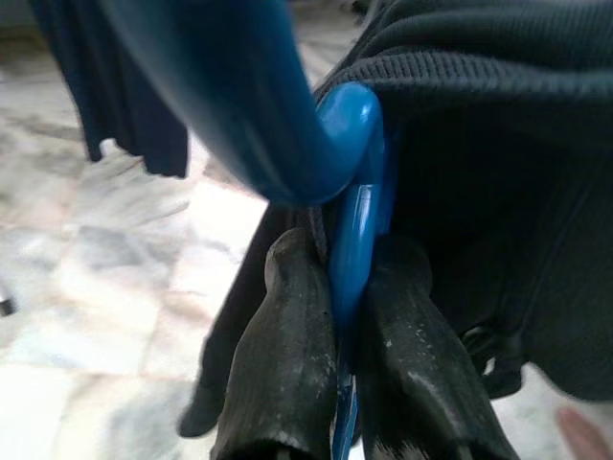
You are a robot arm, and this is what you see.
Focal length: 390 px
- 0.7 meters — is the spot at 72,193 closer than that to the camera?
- No
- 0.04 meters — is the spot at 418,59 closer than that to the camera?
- No
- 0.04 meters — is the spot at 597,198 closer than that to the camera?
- No
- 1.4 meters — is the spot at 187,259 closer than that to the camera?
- Yes
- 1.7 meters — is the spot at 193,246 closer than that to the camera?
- Yes
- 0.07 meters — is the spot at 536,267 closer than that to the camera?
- No
